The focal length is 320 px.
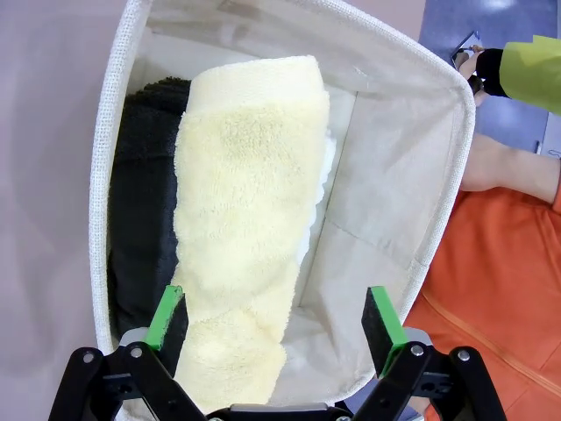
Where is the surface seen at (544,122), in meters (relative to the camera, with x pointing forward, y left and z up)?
(1.844, -2.108, 0.753)

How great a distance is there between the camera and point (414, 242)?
236 millimetres

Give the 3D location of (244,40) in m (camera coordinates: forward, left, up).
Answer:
(0.217, 0.028, 0.134)

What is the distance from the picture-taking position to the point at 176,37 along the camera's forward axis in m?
0.214

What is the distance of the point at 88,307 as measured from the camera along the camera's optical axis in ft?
0.872

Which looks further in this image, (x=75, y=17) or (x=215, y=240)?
(x=75, y=17)

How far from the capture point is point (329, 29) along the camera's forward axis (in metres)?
0.158

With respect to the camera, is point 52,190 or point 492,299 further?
point 492,299

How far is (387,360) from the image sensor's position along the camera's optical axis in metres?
0.100

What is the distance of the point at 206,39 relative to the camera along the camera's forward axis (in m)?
0.219

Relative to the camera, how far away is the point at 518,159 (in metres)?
0.381

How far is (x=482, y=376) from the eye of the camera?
0.075 metres

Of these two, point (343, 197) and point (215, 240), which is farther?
point (343, 197)

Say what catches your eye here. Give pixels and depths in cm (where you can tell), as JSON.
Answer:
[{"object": "yellow towel", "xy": [246, 228], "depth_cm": 15.4}, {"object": "dark grey towel", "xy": [141, 228], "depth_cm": 18.7}, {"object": "white towel", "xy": [327, 156]}]

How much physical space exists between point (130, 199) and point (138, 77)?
10.2 cm

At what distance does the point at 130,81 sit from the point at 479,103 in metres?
1.779

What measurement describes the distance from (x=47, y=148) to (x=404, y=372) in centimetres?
27.8

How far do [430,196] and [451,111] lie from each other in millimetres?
66
